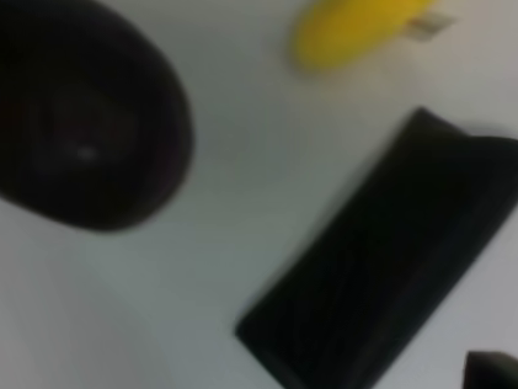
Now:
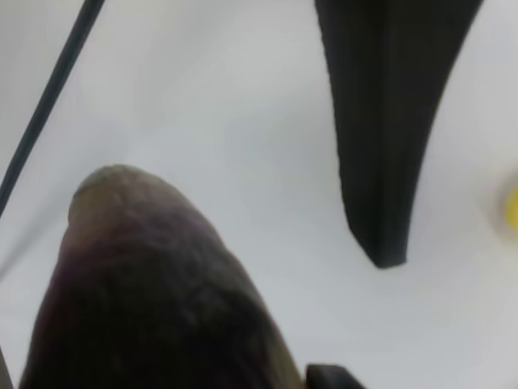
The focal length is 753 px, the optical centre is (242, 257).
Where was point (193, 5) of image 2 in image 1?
out of view
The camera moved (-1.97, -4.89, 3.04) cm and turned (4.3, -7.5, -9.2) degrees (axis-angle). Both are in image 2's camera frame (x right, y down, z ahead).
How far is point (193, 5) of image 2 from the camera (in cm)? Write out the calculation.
Same point in image 1: out of view, so can't triangulate
Estimated depth ≈ 43.2 cm
